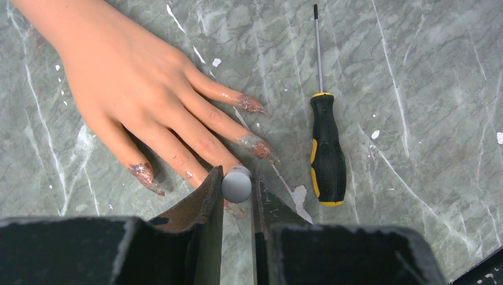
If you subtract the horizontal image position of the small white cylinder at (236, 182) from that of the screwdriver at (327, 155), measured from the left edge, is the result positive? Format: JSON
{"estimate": "yes"}
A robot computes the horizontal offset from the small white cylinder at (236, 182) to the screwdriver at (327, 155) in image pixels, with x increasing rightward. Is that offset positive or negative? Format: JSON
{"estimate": "positive"}
